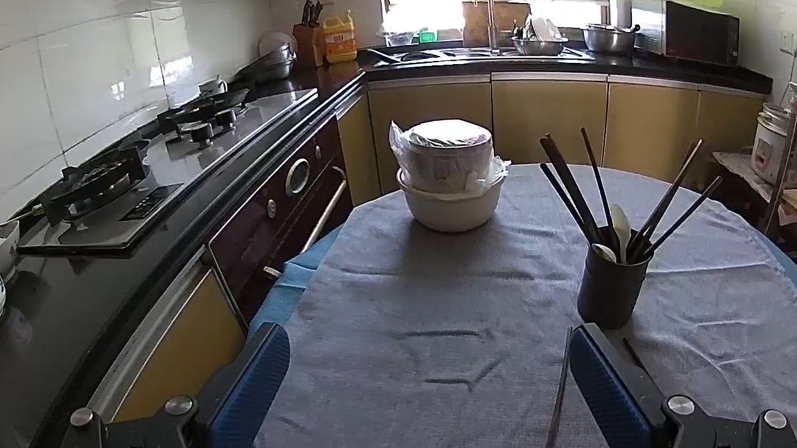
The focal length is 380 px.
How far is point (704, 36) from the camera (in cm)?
111.1
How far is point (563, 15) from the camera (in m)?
1.549
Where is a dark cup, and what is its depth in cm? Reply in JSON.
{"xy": [610, 286], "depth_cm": 37.3}
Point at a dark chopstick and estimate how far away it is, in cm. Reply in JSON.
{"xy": [555, 419], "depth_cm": 31.4}
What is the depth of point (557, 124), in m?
1.225
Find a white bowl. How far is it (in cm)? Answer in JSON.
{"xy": [438, 211], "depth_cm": 57.6}
